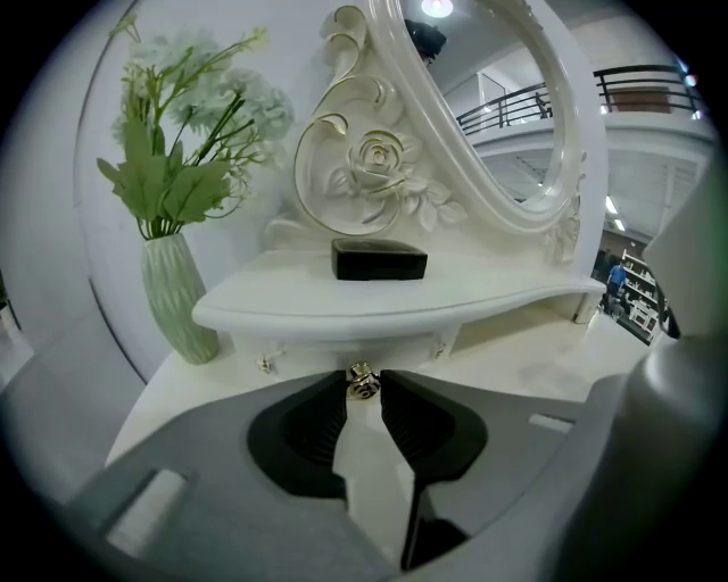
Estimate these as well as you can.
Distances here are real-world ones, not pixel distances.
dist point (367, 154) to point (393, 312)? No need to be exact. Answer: 16 centimeters
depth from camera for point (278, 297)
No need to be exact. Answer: 9 centimeters
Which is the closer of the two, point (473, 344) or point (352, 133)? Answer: Point (352, 133)
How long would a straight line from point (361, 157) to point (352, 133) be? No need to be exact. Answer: 4 centimeters
